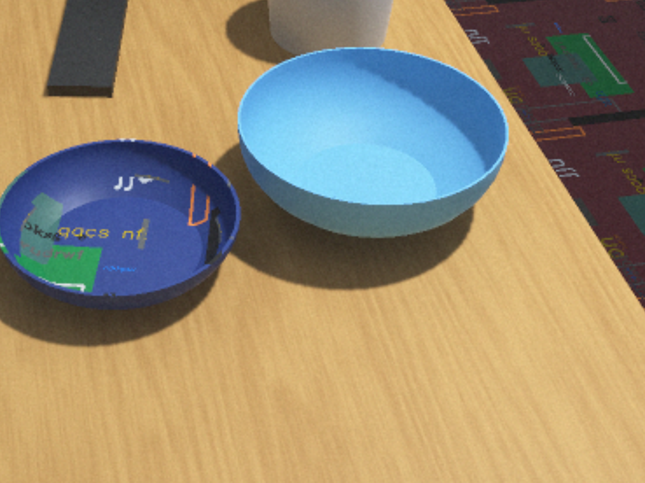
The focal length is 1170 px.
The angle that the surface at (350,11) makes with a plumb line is 4°.
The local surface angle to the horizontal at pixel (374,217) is 82°.
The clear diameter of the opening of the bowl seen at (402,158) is 10.1 cm.
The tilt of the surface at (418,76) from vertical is 12°.
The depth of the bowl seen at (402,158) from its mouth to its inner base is 3.2 cm.
